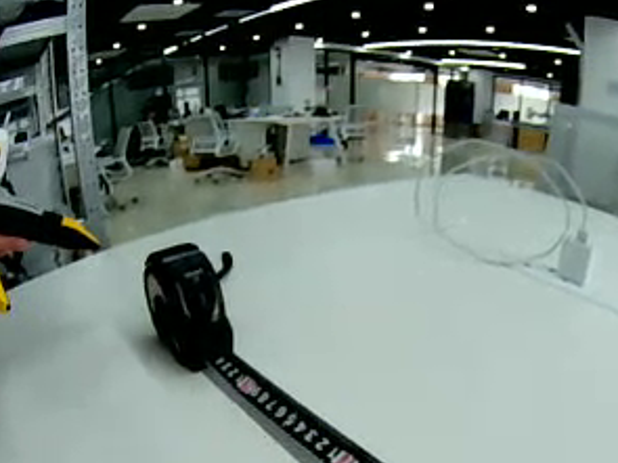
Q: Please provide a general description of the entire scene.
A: A black tape measure with its dark, numbered blade extended rests on a white table, and a pale looped cable lies towards the right. A black and yellow object is partly visible at the left edge. Behind the table is a spacious office with desks, chairs, boxes and bright ceiling lights.
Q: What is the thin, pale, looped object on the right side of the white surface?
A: It is a cable.
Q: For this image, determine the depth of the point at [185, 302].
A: 0.31m
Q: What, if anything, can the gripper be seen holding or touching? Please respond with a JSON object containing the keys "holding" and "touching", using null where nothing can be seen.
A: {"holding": null, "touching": null}
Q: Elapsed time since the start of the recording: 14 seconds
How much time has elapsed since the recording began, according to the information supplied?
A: 14 seconds
